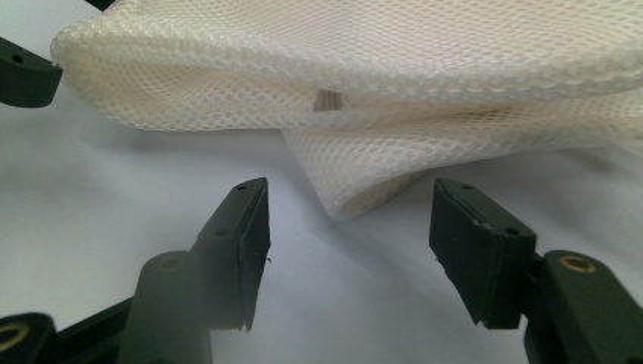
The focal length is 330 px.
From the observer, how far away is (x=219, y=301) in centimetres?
7.1

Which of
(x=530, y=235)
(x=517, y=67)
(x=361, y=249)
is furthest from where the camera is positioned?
(x=361, y=249)

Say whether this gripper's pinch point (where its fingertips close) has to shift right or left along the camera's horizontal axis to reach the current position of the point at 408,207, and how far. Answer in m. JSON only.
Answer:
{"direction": "right", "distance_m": 0.030}

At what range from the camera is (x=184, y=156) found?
0.169 m

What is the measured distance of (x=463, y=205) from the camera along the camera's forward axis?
0.082 m

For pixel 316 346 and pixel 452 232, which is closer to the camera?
pixel 452 232

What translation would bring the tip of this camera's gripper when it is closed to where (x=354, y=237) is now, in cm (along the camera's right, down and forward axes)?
(0.5, 1.7, 2.7)

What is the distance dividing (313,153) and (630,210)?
0.136 meters

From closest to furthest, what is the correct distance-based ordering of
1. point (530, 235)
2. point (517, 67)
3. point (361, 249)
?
point (530, 235)
point (517, 67)
point (361, 249)

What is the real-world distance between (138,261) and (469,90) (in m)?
0.143

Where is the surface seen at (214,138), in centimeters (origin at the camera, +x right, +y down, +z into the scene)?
(-5.6, -2.3, 17.4)

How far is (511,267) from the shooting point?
69 mm

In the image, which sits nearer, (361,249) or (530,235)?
(530,235)

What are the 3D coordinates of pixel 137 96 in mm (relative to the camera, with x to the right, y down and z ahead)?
(-82, -38, 146)

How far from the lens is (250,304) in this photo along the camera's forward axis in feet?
0.258

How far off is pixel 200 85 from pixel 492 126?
11.8cm

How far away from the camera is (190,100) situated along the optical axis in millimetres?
144

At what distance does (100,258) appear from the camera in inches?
5.56

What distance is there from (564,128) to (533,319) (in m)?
0.084

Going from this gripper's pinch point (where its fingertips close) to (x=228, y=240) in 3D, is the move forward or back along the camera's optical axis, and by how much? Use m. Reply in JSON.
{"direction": "back", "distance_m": 0.045}

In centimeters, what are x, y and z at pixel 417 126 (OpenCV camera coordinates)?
(3.6, -2.0, 12.3)

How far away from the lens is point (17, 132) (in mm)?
185

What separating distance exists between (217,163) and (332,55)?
86 mm

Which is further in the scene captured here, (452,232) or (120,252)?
(120,252)

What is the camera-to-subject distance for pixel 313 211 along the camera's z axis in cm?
14.7

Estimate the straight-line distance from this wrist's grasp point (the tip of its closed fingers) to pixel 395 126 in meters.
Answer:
0.036
